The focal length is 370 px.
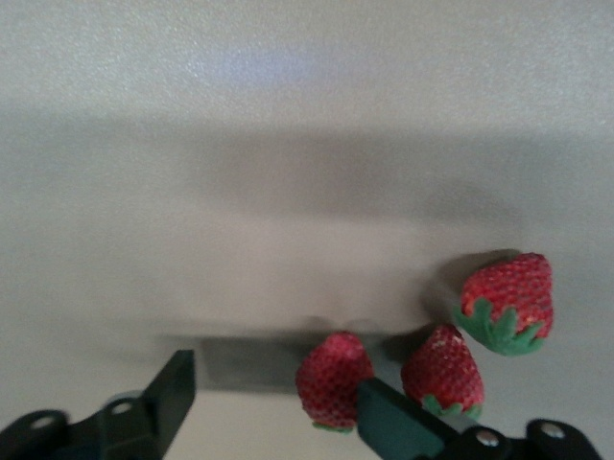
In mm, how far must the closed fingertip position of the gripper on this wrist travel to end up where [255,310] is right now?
31

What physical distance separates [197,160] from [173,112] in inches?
0.72

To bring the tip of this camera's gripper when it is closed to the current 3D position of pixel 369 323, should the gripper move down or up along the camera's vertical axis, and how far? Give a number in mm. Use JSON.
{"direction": "up", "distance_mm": 21}

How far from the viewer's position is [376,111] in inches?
5.14

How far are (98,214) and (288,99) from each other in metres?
0.086

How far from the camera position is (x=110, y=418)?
10.5 cm

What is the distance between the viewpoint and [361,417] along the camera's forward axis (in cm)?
13.7

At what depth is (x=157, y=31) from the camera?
0.405ft

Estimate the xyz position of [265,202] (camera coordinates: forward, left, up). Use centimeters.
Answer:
(14.1, 1.7, 1.1)

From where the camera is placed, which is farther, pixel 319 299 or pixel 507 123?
pixel 319 299

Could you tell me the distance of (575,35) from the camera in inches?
4.81

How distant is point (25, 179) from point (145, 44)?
0.228 feet

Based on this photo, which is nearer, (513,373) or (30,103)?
(30,103)

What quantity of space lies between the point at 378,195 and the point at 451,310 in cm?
5.8

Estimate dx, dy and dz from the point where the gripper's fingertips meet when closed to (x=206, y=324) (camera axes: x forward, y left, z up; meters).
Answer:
(-0.007, 0.033, 0.020)

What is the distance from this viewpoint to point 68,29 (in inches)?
4.87

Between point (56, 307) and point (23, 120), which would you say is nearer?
point (23, 120)

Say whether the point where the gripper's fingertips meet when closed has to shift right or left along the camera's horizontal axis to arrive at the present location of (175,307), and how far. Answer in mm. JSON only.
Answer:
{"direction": "left", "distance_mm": 45}

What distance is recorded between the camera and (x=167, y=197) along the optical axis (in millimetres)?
141

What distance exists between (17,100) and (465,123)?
0.159m

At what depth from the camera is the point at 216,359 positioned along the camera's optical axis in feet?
0.533

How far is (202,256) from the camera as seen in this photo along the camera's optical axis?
148 millimetres

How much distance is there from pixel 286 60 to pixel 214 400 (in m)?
0.146

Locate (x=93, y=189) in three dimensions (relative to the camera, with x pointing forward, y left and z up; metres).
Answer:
(0.140, 0.082, 0.016)

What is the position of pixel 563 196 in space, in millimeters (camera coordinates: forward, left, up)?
(138, -96, 13)
